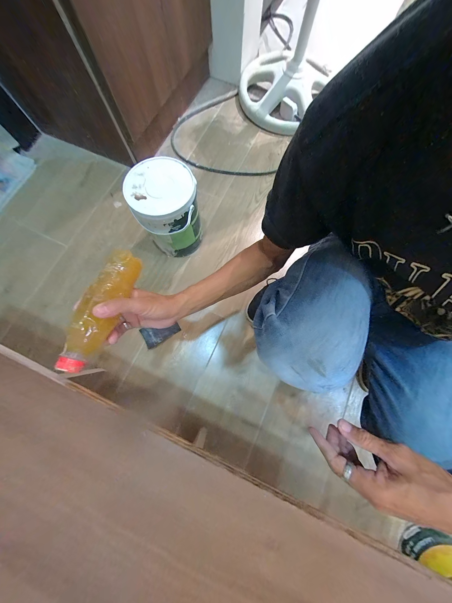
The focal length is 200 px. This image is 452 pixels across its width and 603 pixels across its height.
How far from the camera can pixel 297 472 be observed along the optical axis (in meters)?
0.51

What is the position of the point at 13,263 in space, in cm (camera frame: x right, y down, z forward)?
(-79.8, -14.2, 73.9)

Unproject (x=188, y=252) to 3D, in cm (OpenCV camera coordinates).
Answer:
(-12.4, -16.3, 65.7)

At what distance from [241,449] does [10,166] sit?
1.28 metres

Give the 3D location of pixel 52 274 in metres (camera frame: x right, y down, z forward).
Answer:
(-0.559, -0.088, 0.633)

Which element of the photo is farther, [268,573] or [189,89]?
[189,89]

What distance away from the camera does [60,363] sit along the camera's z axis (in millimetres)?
246

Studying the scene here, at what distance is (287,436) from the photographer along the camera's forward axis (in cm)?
54.2

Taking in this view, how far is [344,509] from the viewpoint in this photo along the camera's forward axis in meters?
0.49

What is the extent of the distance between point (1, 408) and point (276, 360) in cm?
33.6

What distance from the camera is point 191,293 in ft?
1.16

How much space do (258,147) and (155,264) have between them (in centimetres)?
63.8

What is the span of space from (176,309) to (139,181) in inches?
14.26

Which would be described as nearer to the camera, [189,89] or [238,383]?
[238,383]

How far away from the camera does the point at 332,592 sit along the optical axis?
0.20 metres

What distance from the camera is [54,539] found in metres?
0.22

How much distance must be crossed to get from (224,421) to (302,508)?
0.35 m

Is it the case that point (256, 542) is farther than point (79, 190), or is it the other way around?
point (79, 190)

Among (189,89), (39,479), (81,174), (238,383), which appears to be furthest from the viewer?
(189,89)

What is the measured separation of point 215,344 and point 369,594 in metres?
0.47

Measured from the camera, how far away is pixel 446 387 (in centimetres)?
26.9

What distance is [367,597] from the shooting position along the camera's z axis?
0.20 meters

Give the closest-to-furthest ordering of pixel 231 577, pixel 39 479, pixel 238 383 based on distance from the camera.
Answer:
pixel 231 577 → pixel 39 479 → pixel 238 383
